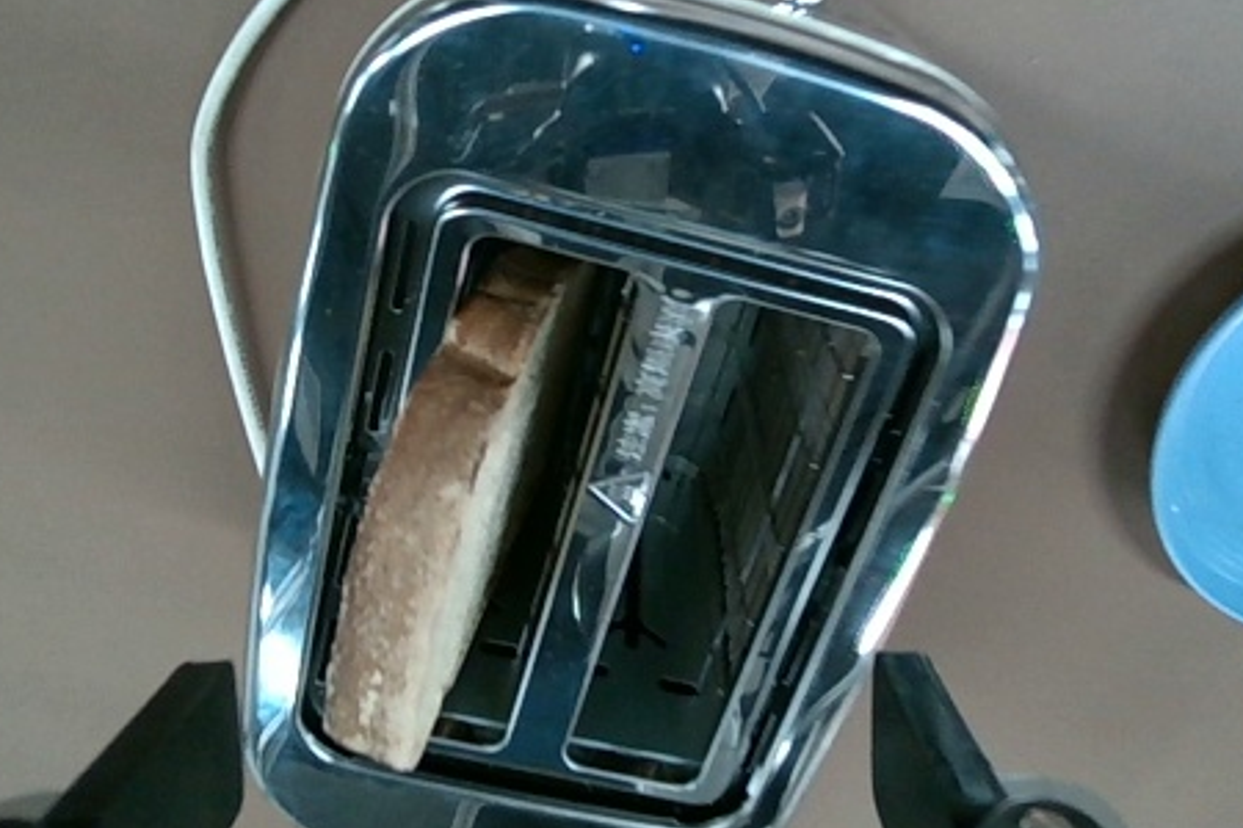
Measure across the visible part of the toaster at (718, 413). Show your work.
Real size ≈ 15.2 cm
Endpoints: (309, 255), (948, 503)
Size in pixels = sqrt((948 - 309)^2 + (503 - 255)^2) = 685 px
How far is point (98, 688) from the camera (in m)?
0.505
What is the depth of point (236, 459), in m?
0.453
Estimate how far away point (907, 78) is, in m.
0.207
